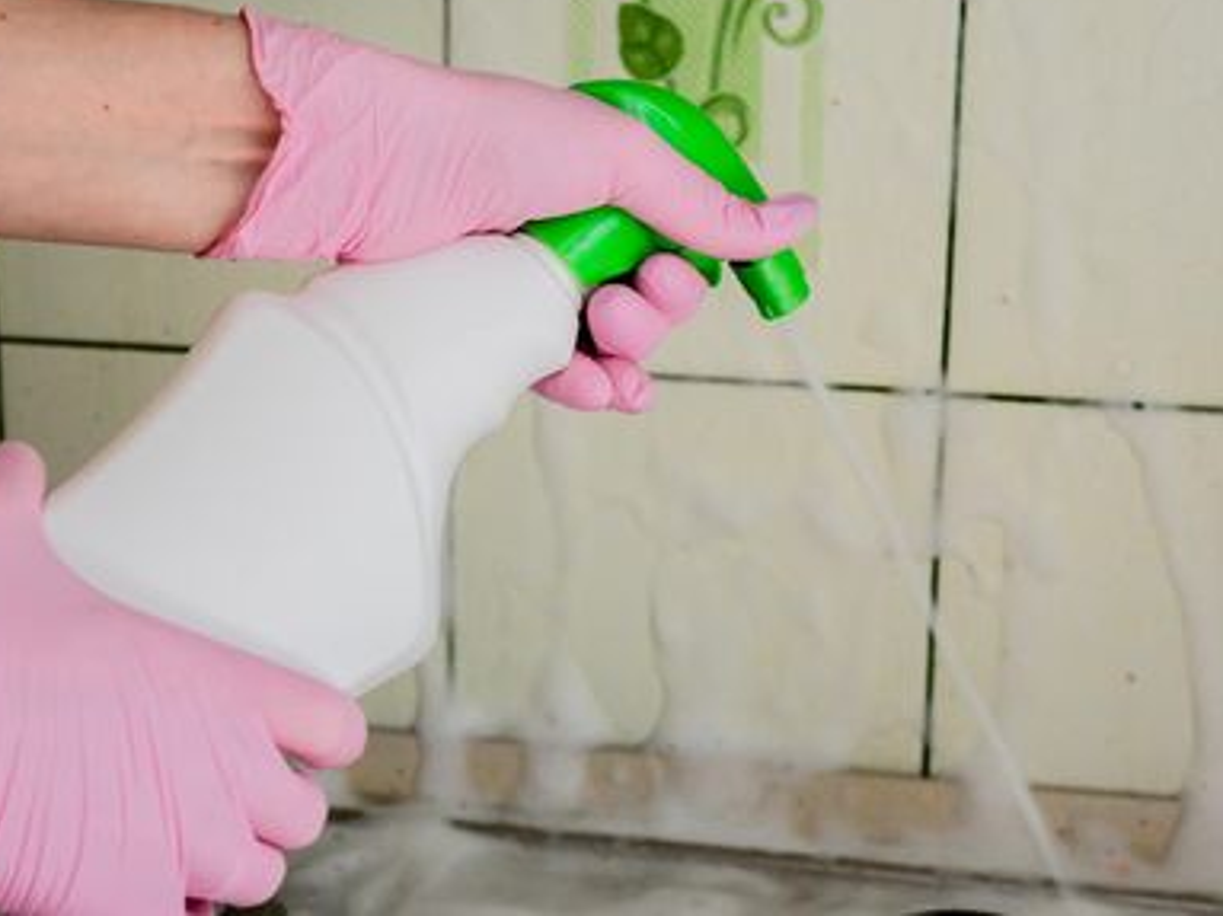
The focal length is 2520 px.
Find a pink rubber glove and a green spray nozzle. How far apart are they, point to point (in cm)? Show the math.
Pink rubber glove: pixel (483, 177), depth ≈ 79.9 cm
Green spray nozzle: pixel (637, 240), depth ≈ 81.5 cm
Gap across the image ≈ 5.3 cm
Depth gap = 81.5 - 79.9 = 1.6 cm
Straight-line distance = sqrt(gap across the image^2 + depth gap^2) = sqrt(5.3^2 + 1.6^2) = 5.5 cm
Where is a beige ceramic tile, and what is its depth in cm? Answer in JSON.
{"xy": [697, 579], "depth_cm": 105.4}
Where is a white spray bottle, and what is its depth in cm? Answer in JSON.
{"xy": [356, 429], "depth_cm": 71.9}
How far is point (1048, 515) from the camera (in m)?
1.020
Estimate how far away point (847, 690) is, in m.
1.054
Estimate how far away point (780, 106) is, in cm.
100.4
